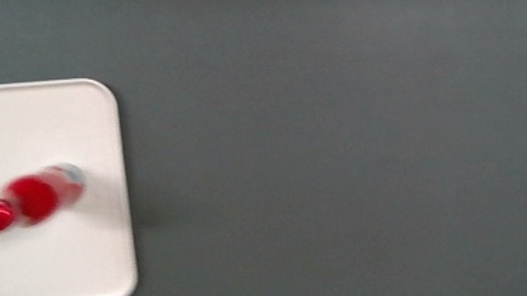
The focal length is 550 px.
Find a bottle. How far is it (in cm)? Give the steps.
Location: (29, 199)
Endpoints: (19, 177), (40, 221)
Span in pixels = sqrt((40 - 19)^2 + (221 - 177)^2) = 49 px
Physical span ≈ 4.6 cm
Distance from the camera = focal length * physical span / span in pixels = 550 * 4.6 / 49 = 51.6 cm
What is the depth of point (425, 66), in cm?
69.3
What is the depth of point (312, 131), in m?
0.672
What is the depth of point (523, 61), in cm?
71.6
